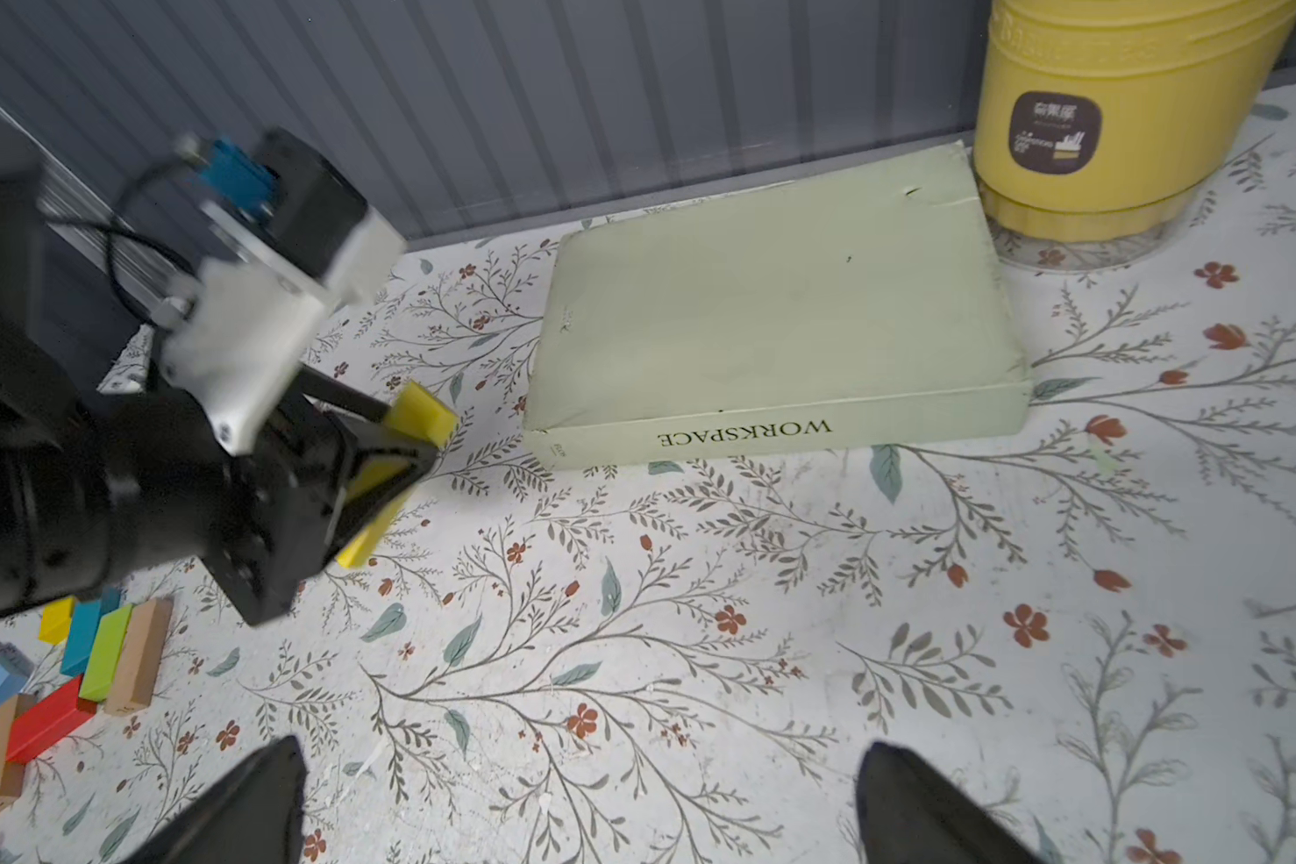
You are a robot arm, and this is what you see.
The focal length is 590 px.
Operator: Would a leftward swipe starting at the red block located at (62, 710), as seen by the camera, head toward the pale green book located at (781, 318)?
1: yes 2: no
Robot: 2
Operator: If the gripper drifted off the red block located at (62, 710) and ended up over the pale green book, which way did it drift, right or left?
1: left 2: right
Robot: 2
Operator: If the picture loses rows of pixels from its top, does the green block located at (109, 637) outlast the yellow block located at (430, 414)?
1: yes 2: no
Robot: 1
Operator: After a vertical flip (top swapped with bottom), which half of the image would the green block located at (109, 637) be in, right or left?
1: right 2: left
Robot: 2
Operator: With col = 1 - int(2 * x / width), which index would the yellow block located at (430, 414) get, column 1 or column 0?
1: column 1 2: column 0
Robot: 1
